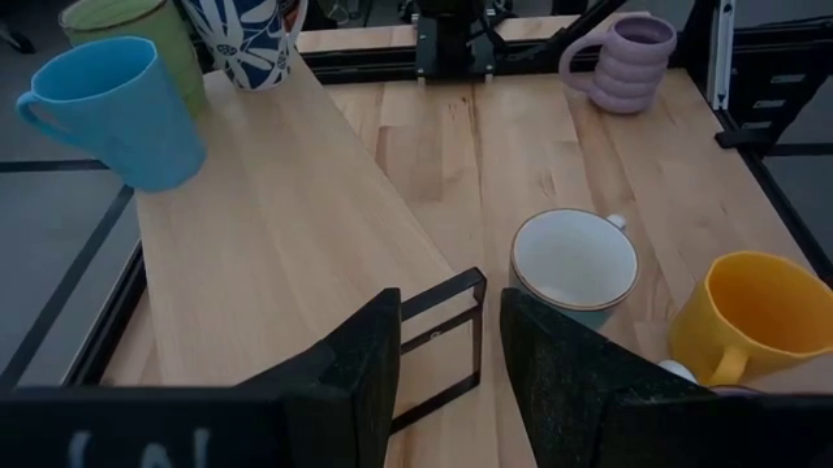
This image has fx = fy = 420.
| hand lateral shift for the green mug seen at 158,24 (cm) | left: 24 |
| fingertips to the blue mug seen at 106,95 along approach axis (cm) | 20 |
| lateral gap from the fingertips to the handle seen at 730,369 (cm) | right: 21 |
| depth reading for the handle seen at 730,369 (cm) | 29 |
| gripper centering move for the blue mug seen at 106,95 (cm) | left: 22; up: 5 |
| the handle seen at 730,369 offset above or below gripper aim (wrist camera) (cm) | down: 13 |
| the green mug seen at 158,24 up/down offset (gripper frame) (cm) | up: 11 |
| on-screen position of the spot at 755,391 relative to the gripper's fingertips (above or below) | below |
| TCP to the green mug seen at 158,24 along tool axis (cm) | 30 |
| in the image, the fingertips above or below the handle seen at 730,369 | above |
